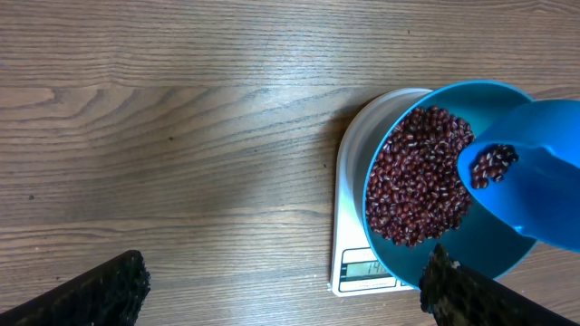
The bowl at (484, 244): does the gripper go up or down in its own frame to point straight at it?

Down.

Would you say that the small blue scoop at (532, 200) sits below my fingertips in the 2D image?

No.

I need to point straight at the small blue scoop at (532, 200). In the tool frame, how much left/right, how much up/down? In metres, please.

0.154 m to the right and 0.030 m down.

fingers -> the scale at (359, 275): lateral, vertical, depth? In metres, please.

0.075 m to the right, 0.177 m down and 0.161 m forward.

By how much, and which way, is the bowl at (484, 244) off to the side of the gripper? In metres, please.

0.176 m to the right.

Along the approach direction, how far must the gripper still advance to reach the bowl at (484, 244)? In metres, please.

About 0.134 m.

